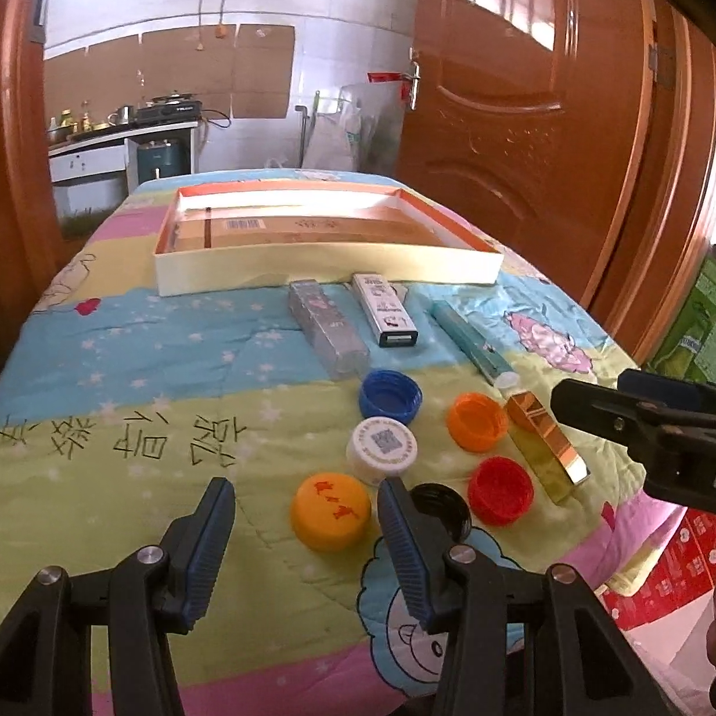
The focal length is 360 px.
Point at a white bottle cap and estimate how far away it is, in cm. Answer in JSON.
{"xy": [380, 447], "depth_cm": 14.5}
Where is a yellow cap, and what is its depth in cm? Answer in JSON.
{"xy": [332, 510], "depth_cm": 12.4}
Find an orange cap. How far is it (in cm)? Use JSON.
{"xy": [477, 421], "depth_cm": 16.6}
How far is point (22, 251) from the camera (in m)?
0.206
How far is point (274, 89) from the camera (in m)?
1.516
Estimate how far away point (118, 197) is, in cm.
156.3
